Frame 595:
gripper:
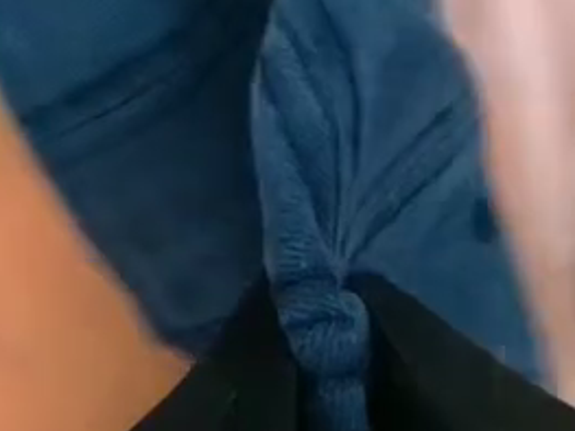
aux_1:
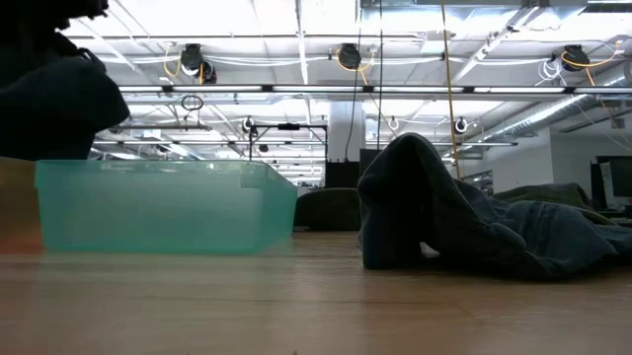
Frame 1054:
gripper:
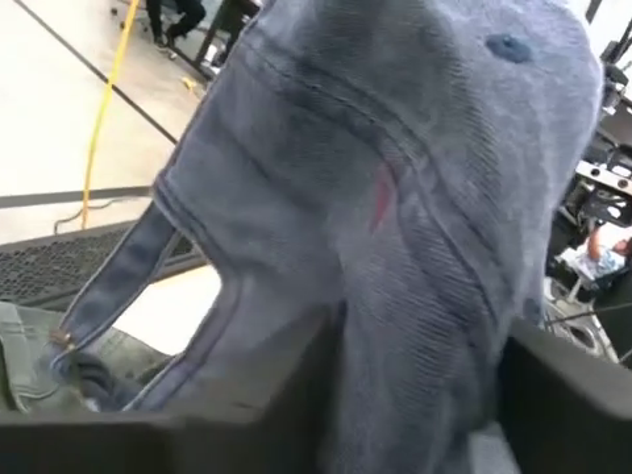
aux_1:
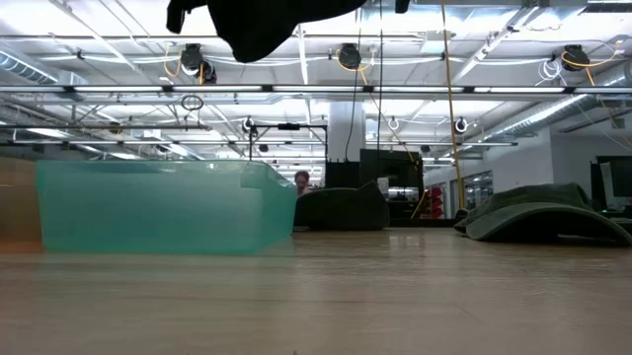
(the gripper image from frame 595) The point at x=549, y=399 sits 6.8 cm from the camera.
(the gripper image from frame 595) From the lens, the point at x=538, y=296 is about 29.2 cm away.
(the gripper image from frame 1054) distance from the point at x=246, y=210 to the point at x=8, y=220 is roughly 209.1 cm
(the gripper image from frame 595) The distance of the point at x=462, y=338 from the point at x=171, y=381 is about 18.7 cm.
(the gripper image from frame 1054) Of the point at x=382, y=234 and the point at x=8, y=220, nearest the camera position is the point at x=382, y=234.
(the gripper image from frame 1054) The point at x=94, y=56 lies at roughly 353.6 cm from the camera.
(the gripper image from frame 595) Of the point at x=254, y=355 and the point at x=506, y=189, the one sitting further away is the point at x=506, y=189.
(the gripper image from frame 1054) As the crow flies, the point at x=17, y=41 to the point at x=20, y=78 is 58.1 cm.
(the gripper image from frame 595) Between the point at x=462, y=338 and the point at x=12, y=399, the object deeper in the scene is the point at x=12, y=399.
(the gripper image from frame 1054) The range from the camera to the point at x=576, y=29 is 9.3 cm.
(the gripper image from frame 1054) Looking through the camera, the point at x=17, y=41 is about 309.0 cm away.
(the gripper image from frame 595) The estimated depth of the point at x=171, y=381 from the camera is 25.3 cm.
